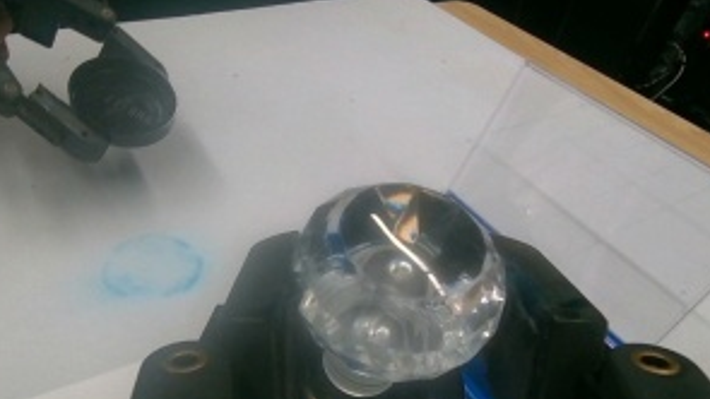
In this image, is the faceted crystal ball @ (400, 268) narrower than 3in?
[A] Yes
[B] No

A

